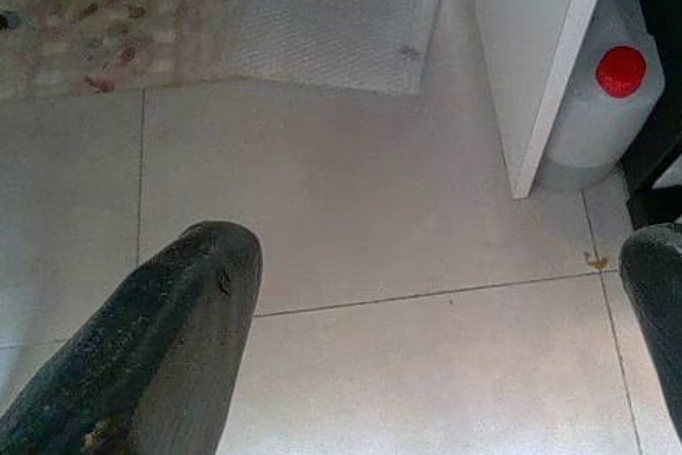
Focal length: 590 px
1. Teleop here, how wide is the red cap @ (623, 67) so I can set the jaws?
[A] 2.6 centimetres [B] 4.2 centimetres [C] 0.9 centimetres [D] 1.5 centimetres
[B] 4.2 centimetres
2. Could you estimate how far the red cap @ (623, 67) is from the camera?
[A] 25.4 centimetres [B] 51.2 centimetres
[B] 51.2 centimetres
